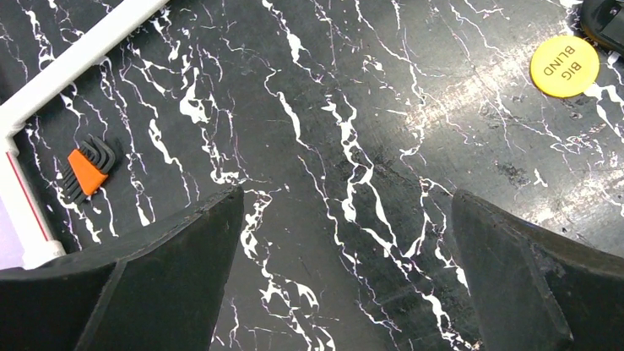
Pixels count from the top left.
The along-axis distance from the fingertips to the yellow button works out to 15.7 cm.
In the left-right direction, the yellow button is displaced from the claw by 17.1 cm right.
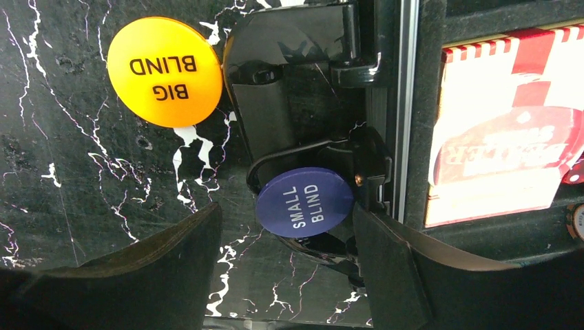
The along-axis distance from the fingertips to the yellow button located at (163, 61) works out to 3.5 cm.
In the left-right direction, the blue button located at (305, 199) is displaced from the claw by 1.4 cm right.
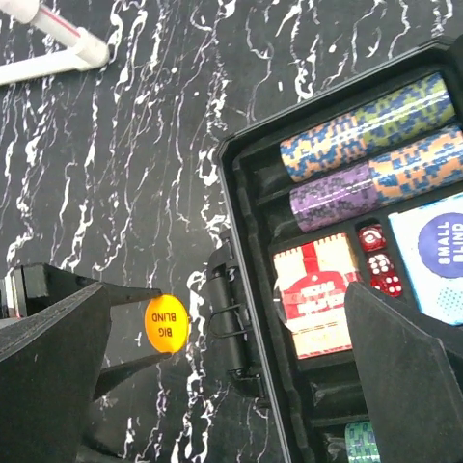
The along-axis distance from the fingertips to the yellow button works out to 9.0 cm.
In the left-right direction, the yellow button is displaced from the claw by 4.7 cm left.
